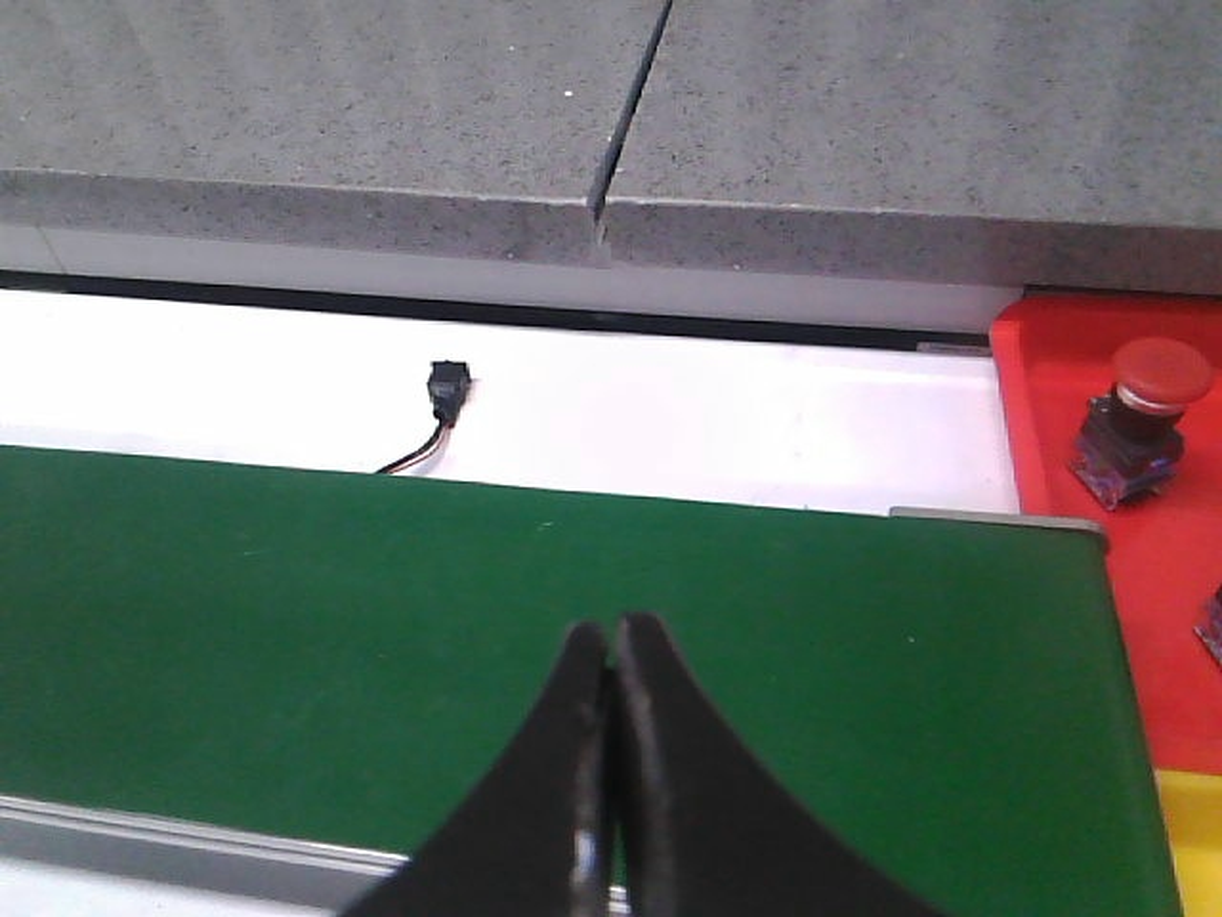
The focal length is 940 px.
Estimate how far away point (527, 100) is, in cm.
54.6
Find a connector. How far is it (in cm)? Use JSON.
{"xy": [451, 377], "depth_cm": 51.0}
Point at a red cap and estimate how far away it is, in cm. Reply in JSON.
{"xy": [1165, 373], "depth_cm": 39.0}
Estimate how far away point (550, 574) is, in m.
0.35
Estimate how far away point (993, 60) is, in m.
0.55
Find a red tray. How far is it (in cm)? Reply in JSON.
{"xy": [1054, 342], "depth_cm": 49.4}
